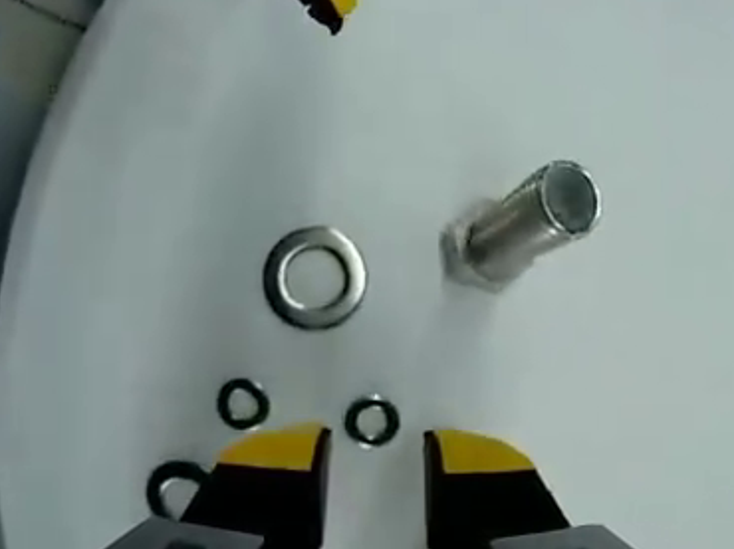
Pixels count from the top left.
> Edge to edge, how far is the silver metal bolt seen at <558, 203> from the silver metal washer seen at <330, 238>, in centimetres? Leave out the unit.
2.8
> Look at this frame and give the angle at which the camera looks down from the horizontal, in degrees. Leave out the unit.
82
